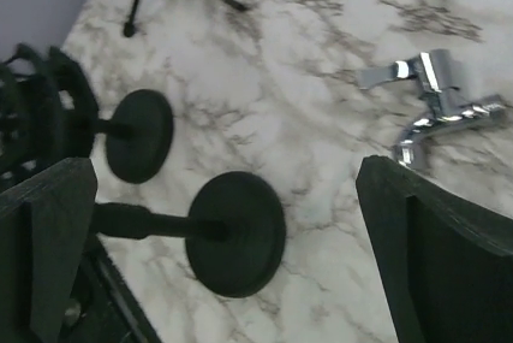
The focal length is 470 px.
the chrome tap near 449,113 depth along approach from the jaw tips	5 in
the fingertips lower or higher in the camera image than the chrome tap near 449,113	lower
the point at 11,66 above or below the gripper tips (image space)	above
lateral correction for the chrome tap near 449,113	right
